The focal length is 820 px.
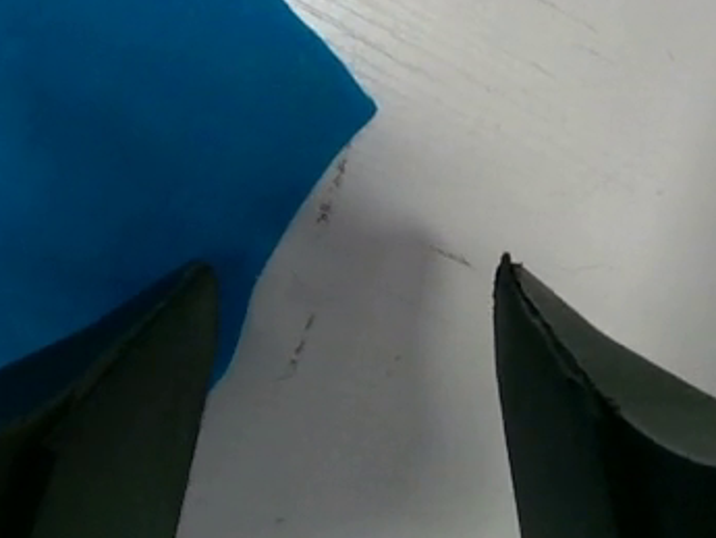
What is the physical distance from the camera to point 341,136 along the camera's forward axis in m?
0.17

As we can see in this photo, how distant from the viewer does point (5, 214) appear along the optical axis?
0.524 feet

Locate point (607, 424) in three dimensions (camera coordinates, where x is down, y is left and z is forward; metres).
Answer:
(0.015, -0.024, 0.078)

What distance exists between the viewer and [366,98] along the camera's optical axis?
0.561 feet

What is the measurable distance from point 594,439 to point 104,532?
5.5cm

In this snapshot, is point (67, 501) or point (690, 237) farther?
point (690, 237)

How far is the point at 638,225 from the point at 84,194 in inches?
4.98

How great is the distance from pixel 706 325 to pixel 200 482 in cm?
12.9

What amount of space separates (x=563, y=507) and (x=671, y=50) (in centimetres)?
13.0

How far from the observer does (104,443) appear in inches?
3.70

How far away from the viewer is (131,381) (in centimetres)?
10.2

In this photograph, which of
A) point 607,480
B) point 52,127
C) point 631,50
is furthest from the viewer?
point 631,50

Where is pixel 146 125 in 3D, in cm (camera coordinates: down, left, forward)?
(-2.9, 4.2, 16.1)

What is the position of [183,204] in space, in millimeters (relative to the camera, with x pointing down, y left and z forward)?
(-13, 36, 167)

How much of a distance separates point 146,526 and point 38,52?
9.2 centimetres

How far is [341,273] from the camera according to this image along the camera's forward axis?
18.1 cm

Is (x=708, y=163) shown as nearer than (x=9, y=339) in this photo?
No

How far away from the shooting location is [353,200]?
17.7cm

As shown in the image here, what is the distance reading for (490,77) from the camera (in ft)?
0.58

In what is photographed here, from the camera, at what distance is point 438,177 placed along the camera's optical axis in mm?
180

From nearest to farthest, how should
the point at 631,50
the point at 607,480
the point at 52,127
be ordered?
the point at 607,480 < the point at 52,127 < the point at 631,50

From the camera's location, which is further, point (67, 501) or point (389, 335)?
point (389, 335)
